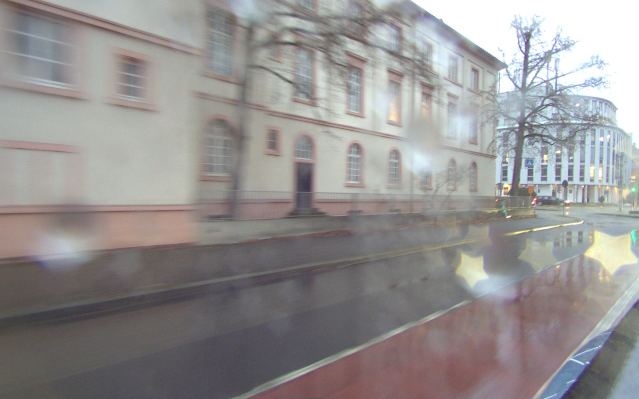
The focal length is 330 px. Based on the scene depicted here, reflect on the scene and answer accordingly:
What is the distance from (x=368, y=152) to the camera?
1864 centimetres

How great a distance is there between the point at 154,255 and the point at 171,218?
108 centimetres

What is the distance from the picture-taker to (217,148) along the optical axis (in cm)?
1276

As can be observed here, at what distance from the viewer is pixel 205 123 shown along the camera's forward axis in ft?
40.0

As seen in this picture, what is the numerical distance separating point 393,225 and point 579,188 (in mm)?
72492

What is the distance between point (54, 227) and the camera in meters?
6.52

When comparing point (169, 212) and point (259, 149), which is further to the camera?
point (259, 149)

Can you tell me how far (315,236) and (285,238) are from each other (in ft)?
3.76

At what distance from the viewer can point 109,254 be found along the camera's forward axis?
7.05 meters

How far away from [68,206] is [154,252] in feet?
6.09

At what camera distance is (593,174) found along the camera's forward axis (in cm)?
6626

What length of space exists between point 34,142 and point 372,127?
15591 mm

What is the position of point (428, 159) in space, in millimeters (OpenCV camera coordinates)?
(7926, -2430, 23083)

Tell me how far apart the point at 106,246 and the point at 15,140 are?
8.14ft

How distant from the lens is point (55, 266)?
242 inches

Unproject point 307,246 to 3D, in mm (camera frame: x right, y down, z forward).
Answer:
(-205, 1291, 8770)

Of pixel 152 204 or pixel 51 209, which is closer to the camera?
pixel 51 209

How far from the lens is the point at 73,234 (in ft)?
22.0

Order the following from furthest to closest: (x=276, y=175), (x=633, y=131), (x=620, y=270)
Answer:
1. (x=633, y=131)
2. (x=276, y=175)
3. (x=620, y=270)

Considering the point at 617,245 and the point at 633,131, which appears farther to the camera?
the point at 633,131

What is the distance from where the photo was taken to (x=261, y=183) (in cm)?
1381

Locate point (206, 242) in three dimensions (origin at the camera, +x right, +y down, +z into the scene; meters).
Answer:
(-2.78, 1.16, 8.46)

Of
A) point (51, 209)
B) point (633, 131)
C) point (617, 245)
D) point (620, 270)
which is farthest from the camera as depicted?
point (633, 131)
